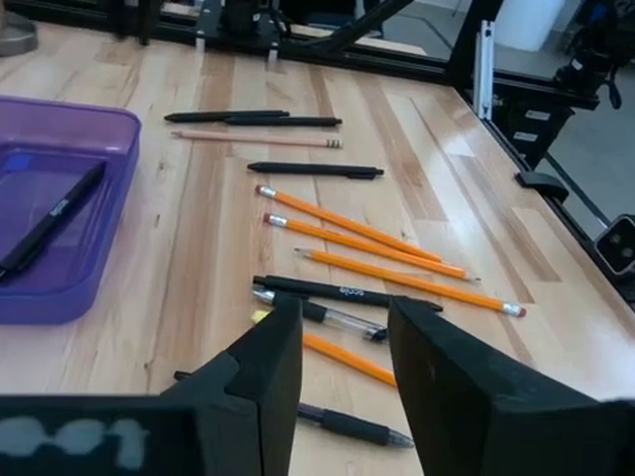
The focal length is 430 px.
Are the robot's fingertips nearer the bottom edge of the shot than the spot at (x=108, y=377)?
no

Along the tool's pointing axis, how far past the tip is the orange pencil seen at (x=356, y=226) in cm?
about 26.5 centimeters

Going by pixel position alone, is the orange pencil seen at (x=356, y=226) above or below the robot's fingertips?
above

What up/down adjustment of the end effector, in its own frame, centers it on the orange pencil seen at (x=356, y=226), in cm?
6.1 centimeters down

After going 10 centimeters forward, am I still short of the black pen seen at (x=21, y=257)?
yes

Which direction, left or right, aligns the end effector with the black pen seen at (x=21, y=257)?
left

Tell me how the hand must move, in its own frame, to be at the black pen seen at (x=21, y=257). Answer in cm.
19.8 centimeters left, 4.7 centimeters down, 15.8 centimeters forward

